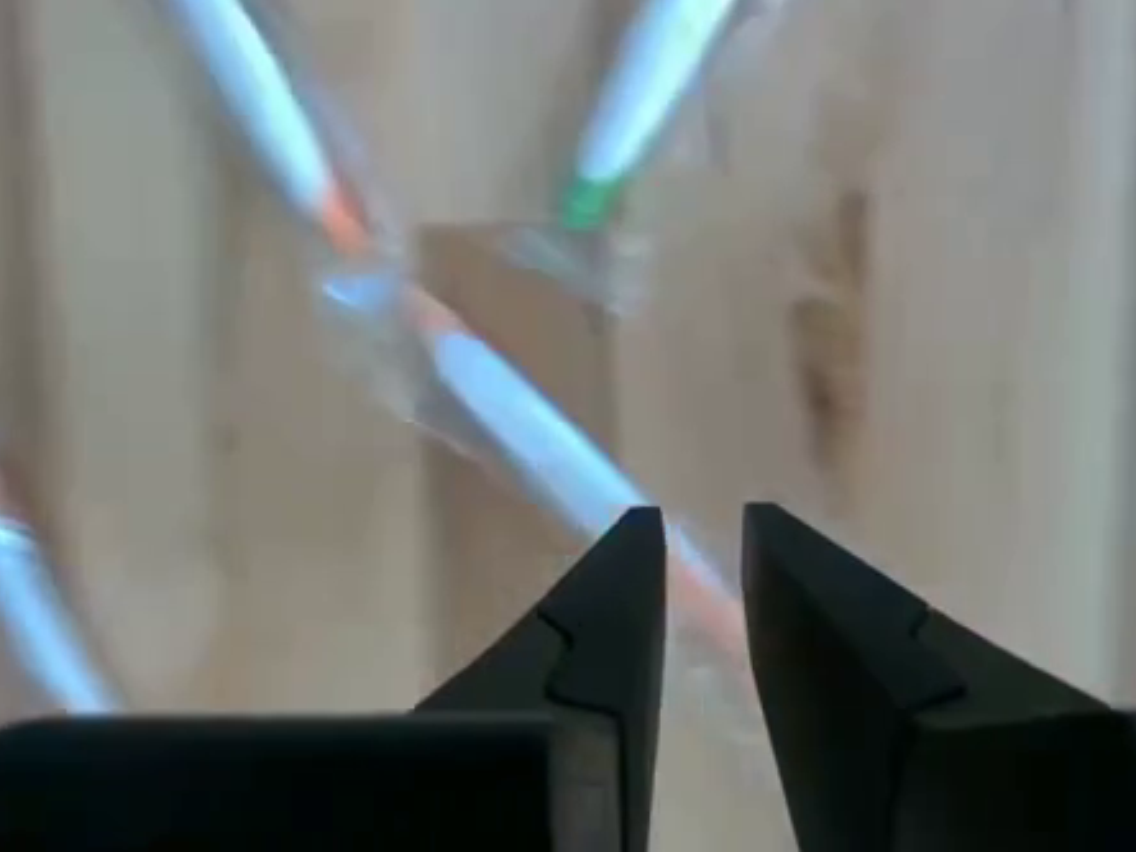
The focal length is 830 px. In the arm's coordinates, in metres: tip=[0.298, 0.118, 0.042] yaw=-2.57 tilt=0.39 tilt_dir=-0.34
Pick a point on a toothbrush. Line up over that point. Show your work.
Toothbrush: pixel (689, 3)
Spot straight below the gripper: (758, 476)
Error right in the image ≈ -0.012 m
Error up in the image ≈ 0.085 m
Image right, in the arm's axes = (cos(yaw), sin(yaw)) = (cos(-2.57), sin(-2.57)) = (-0.841, -0.541)
Image up, in the arm's axes = (-sin(yaw), cos(yaw)) = (0.541, -0.841)
Move = error right * image right + error up * image up = -0.012 * (-0.841, -0.541) + 0.085 * (0.541, -0.841) = (0.056, -0.065) m
Target = tip + move = (0.298, 0.118) + (0.056, -0.065) = (0.354, 0.053) m
Length of the move = sqrt(0.056^2 + (-0.065)^2) = 0.086 m
Lined up before the move (within 0.02 m)? 0.086 >= 0.02, so no
